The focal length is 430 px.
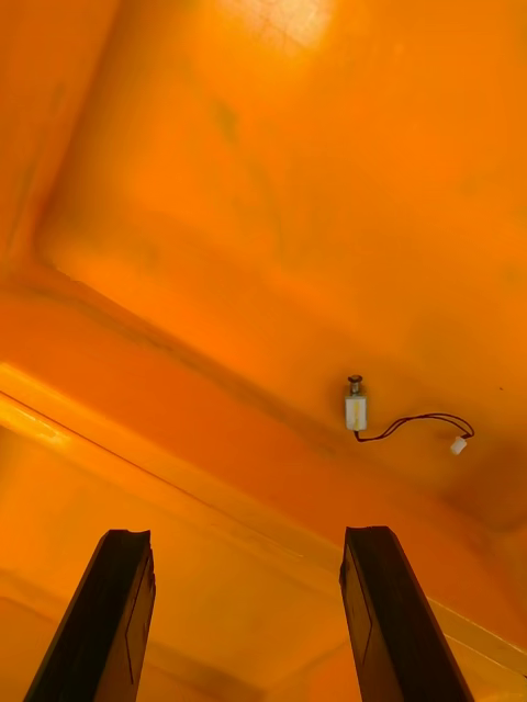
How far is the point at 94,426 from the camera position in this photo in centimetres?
16.6

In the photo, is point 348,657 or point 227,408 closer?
point 227,408

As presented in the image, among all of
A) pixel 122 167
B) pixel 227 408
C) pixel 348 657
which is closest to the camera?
pixel 122 167

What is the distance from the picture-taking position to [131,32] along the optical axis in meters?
0.159

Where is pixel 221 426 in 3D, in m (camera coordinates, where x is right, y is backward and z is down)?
(-0.014, -0.196, 0.039)

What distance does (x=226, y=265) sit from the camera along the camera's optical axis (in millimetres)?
197

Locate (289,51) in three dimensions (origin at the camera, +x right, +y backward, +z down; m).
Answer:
(0.013, -0.156, -0.106)

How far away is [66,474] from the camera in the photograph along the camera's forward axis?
276mm

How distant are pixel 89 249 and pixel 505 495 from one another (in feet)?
0.839

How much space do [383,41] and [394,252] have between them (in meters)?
0.078

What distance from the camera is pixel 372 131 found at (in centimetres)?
16.4

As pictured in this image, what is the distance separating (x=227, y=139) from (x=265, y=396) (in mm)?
123

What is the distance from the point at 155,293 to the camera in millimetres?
209

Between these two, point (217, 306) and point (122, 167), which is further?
point (217, 306)

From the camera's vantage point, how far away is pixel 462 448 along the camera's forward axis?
0.220 metres

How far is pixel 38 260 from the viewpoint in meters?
0.206

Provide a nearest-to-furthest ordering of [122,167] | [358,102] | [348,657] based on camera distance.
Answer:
1. [358,102]
2. [122,167]
3. [348,657]

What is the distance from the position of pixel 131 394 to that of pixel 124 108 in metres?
0.116

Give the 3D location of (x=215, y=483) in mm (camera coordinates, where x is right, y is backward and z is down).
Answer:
(-15, -173, 57)

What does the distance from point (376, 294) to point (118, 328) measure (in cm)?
12.1

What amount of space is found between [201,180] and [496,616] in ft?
0.790

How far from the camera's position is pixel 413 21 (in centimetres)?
14.7
